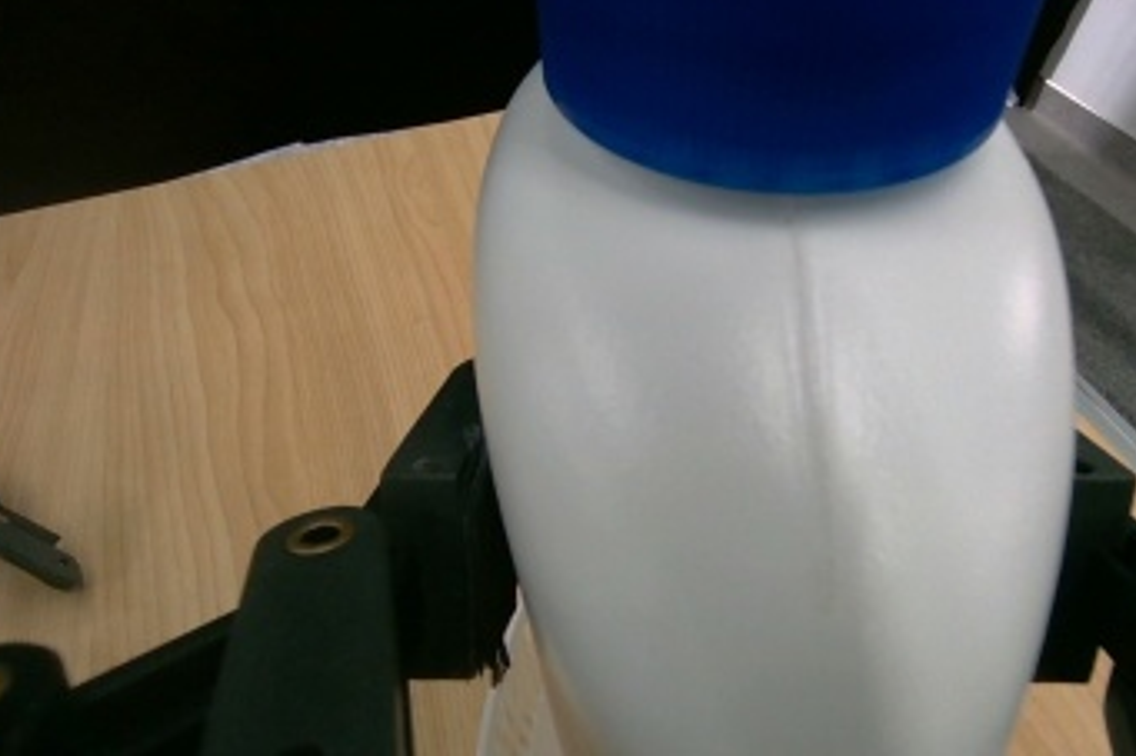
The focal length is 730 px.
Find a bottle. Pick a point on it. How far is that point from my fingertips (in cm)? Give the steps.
Where the fingertips would meet: pixel (712, 397), depth: about 11.2 cm
Bottle: pixel (784, 421), depth: about 5.8 cm
Forward = object depth - fingertip depth = 5.8 - 11.2 = -5.4 cm
Right of the fingertips: about 0.1 cm
Down from the fingertips: about -0.1 cm
Distance = sqrt(forward^2 + right^2 + down^2) = sqrt((-5.4)^2 + 0.1^2 + (-0.1)^2) = 5.4 cm
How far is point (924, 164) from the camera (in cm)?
6.4
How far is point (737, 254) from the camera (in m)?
0.06
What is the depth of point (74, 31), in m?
0.88
